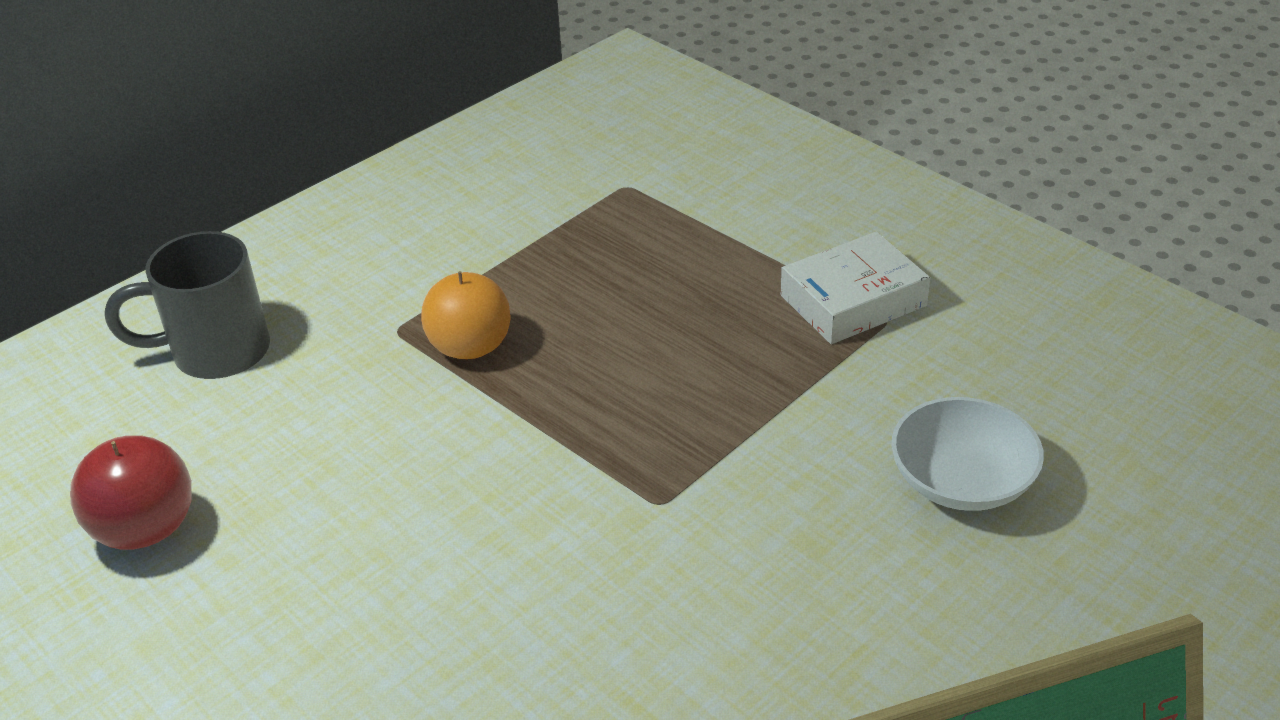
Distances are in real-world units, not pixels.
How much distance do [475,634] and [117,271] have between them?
0.603m

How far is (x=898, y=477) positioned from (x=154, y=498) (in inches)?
18.78

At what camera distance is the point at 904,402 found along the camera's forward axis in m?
1.025

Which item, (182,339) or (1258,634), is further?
(182,339)

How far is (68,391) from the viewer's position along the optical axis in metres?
1.065

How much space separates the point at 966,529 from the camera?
0.934 m

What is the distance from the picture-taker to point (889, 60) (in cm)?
269.2

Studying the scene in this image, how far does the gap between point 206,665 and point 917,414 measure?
1.572ft

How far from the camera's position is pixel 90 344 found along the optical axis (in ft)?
3.625

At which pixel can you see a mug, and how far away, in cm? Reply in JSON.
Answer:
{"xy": [202, 316], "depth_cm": 103.2}

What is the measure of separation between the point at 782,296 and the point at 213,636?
483 millimetres

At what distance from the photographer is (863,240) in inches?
44.10

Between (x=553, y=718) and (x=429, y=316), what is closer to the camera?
(x=553, y=718)

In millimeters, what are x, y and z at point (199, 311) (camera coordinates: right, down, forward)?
(-310, -34, 1029)

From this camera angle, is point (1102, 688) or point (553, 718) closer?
point (1102, 688)

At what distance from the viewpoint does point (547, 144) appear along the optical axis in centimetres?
129.3

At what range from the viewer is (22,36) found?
1.137 m

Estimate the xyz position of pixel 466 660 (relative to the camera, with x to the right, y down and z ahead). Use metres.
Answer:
(-0.103, 0.178, 0.870)
